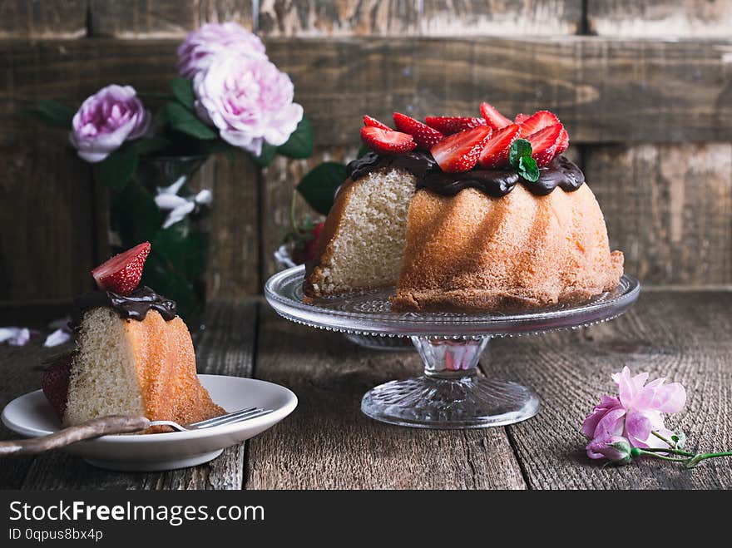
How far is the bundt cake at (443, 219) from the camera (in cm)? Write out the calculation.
Endpoints: (307, 265), (624, 265)
Physical size ≈ 20.0 cm
Apparent size = 624 − 307 = 317 px
Focal length ≈ 2020 px
Distance from the camera = focal length × physical size / apparent size = 2020 × 20.0 / 317 = 127.4 cm
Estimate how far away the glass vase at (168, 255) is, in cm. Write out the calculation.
Endpoints: (192, 157), (192, 330)
Physical size ≈ 12.9 cm
Apparent size = 330 − 157 = 173 px
Distance from the camera = focal length × physical size / apparent size = 2020 × 12.9 / 173 = 150.6 cm
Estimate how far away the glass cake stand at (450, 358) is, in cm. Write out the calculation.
Endpoints: (264, 287), (637, 299)
Physical size ≈ 23.8 cm
Apparent size = √((637 − 264)² + (299 − 287)²) = 373 px
Distance from the camera = focal length × physical size / apparent size = 2020 × 23.8 / 373 = 128.9 cm
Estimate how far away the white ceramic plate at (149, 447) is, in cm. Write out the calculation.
Endpoints: (5, 427), (298, 399)
Physical size ≈ 16.9 cm
Apparent size = √((298 − 5)² + (427 − 399)²) = 294 px
Distance from the camera = focal length × physical size / apparent size = 2020 × 16.9 / 294 = 116.1 cm
